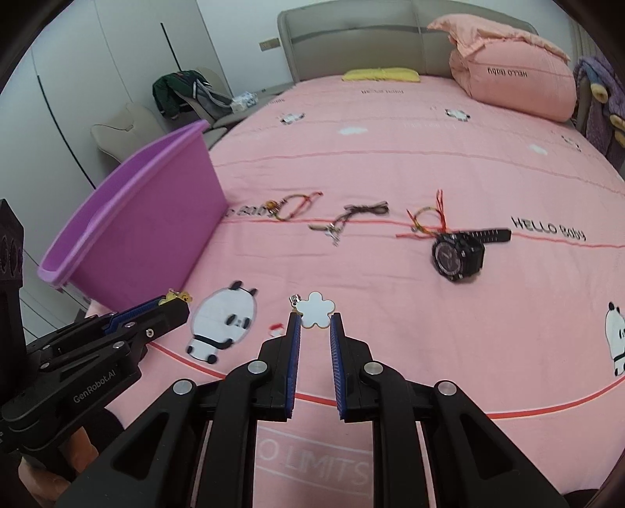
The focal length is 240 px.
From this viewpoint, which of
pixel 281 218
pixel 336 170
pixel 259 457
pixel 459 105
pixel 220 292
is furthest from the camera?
pixel 459 105

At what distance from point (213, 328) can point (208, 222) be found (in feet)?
0.67

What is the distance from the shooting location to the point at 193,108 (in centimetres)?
110.5

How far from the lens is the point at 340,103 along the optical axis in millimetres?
791

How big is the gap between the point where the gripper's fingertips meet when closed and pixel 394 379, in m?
0.07

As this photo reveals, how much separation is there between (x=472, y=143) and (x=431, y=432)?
643mm

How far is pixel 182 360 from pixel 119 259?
14.9 cm

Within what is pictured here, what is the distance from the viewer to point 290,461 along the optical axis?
0.552ft

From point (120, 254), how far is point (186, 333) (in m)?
0.14

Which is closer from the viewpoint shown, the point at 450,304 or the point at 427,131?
the point at 450,304

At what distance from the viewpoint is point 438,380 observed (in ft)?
0.61

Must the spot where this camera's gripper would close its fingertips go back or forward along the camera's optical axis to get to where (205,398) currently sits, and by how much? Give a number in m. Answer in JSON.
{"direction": "back", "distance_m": 0.065}

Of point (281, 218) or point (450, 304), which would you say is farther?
point (281, 218)

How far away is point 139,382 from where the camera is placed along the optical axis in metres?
0.25

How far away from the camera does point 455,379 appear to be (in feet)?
0.59

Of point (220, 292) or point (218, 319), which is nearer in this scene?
point (218, 319)

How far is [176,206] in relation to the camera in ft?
1.00

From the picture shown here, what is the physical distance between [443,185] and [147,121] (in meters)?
1.46

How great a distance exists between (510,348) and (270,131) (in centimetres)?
82.8

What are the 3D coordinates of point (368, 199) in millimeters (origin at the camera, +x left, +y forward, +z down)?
(-88, 373, -110)

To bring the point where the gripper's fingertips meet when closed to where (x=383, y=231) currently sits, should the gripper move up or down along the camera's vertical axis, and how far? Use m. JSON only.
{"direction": "up", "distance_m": 0.086}

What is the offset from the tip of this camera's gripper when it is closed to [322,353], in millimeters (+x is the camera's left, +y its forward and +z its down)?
(-8, 104, 52)

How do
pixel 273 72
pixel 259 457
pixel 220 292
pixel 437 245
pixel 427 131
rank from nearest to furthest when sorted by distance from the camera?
pixel 259 457, pixel 437 245, pixel 220 292, pixel 427 131, pixel 273 72

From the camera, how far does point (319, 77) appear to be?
132.3 cm

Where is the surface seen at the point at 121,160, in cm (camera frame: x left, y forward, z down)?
(92.8, 78.9, -50.8)

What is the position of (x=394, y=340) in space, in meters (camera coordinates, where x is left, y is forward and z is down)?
(-0.080, 0.224, 0.075)

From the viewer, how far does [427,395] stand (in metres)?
0.07
